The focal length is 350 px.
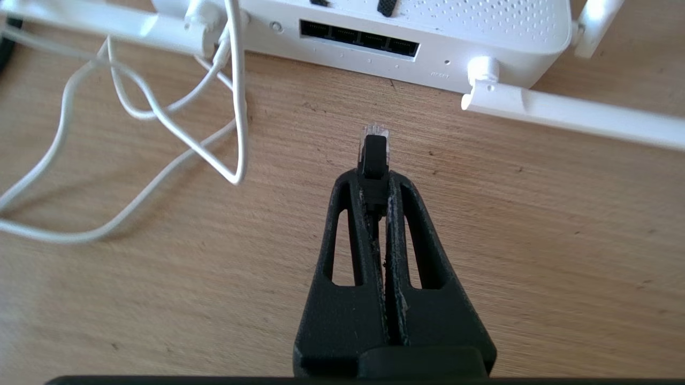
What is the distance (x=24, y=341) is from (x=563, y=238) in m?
0.217

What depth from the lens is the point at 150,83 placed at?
169mm

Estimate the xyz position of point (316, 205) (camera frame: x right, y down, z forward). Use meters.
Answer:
(-0.011, 0.004, 0.151)

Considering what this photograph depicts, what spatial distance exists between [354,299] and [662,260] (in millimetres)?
153

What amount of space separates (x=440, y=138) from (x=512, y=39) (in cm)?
5.2

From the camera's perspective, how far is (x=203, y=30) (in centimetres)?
15.1

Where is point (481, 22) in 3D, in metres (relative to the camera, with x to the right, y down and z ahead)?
(0.062, -0.078, 0.154)

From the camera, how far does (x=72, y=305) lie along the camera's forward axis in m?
0.131

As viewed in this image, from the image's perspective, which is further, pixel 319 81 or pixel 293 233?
pixel 319 81

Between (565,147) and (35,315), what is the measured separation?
0.238m

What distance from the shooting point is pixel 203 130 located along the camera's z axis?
0.534 feet

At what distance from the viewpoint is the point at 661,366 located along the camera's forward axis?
133mm

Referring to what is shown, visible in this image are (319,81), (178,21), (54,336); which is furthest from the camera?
(319,81)

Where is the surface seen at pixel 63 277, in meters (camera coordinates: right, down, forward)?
(-0.108, 0.032, 0.134)

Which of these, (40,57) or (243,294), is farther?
(40,57)

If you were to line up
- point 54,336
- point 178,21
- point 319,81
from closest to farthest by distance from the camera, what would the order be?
point 54,336
point 178,21
point 319,81

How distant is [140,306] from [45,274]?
0.135 feet

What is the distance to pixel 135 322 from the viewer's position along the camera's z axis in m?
0.129

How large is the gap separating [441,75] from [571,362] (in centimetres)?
13.6

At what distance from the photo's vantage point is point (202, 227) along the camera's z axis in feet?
0.475

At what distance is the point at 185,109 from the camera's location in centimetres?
16.6

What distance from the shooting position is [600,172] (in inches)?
6.49

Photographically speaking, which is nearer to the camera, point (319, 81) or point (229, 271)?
point (229, 271)
